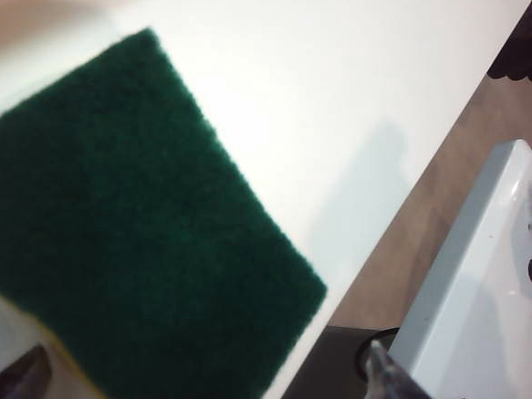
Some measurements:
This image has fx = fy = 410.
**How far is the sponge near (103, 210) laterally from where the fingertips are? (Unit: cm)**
2.5 cm left

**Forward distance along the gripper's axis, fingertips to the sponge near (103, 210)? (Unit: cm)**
1.9 cm

